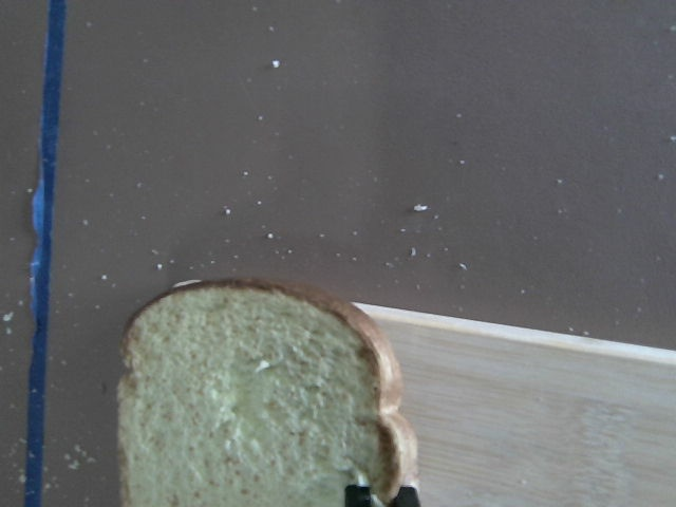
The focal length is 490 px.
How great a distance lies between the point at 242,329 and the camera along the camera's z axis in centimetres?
16.0

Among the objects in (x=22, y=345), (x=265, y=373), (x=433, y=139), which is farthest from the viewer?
(x=22, y=345)

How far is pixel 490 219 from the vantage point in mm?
179

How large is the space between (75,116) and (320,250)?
0.131 meters

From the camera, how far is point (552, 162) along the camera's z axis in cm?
17.2

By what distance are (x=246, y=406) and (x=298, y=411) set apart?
19mm

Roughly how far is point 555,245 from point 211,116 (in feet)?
0.474

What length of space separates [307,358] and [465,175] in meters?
0.088

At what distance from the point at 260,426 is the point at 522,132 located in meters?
0.136

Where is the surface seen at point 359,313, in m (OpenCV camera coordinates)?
(0.006, 0.019, 0.154)

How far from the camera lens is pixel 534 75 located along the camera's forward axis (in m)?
0.171

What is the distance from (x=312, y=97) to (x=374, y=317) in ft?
0.293

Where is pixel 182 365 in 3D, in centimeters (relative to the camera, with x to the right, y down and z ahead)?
(-5.4, 3.9, 16.8)

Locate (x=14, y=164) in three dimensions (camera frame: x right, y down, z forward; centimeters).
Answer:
(-15.5, -4.2, 23.3)

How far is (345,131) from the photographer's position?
0.190 metres

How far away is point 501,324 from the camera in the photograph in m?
0.180

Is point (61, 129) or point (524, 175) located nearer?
point (524, 175)

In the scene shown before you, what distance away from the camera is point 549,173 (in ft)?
0.567

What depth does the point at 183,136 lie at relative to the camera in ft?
0.685

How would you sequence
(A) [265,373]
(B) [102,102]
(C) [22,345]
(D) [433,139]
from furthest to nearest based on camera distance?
(C) [22,345], (B) [102,102], (D) [433,139], (A) [265,373]

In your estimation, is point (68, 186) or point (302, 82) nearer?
point (302, 82)

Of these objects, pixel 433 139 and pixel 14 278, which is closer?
pixel 433 139

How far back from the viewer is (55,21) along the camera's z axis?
0.221 meters
